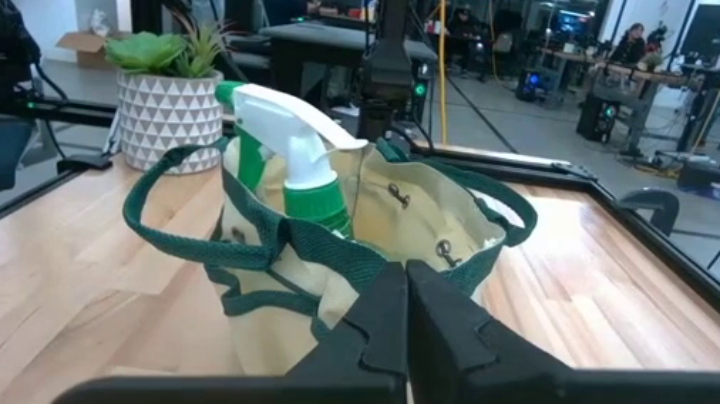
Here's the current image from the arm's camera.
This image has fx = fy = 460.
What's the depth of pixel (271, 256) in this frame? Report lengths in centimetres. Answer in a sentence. In this image, the depth of pixel (271, 256) is roughly 20.4 cm.
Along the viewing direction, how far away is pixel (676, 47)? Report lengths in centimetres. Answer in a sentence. The range from the camera to pixel (676, 47) is 451.5 cm.
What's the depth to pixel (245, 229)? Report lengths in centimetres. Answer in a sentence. The z-distance from the camera to pixel (245, 229) is 22.9 cm.
